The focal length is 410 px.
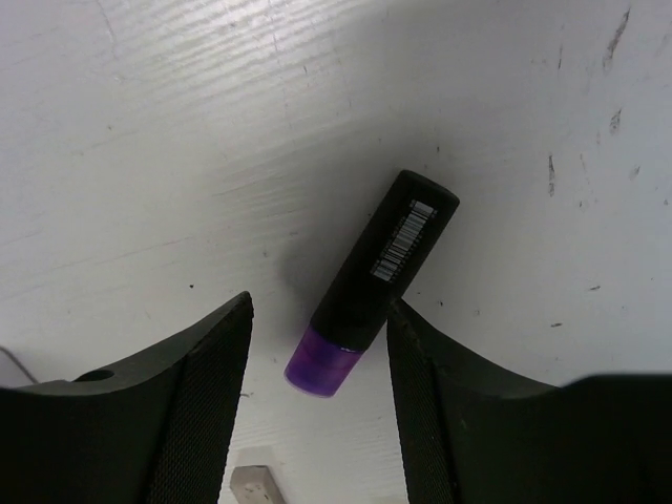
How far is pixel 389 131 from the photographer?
0.143m

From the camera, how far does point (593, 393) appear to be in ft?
0.121

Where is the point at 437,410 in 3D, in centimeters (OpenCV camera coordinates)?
(1.9, 2.9, 7.9)

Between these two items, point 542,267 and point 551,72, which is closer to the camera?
point 551,72

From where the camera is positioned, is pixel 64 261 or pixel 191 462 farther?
pixel 64 261

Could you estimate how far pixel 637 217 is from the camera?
154 millimetres

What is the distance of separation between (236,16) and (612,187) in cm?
14.3

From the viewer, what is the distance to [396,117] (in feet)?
0.462

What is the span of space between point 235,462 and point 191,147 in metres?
0.185

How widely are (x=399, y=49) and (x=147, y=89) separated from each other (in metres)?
0.087

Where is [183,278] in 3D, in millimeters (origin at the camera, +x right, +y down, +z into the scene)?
(-67, 9, 179)

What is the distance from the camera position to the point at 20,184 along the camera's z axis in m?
0.161

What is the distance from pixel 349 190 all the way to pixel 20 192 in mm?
132

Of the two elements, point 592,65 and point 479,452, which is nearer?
point 479,452

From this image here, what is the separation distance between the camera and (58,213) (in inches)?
6.56

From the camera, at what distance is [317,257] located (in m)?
0.170

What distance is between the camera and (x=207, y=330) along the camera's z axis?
10.8 cm

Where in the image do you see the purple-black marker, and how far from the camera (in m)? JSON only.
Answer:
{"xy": [378, 273], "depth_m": 0.156}
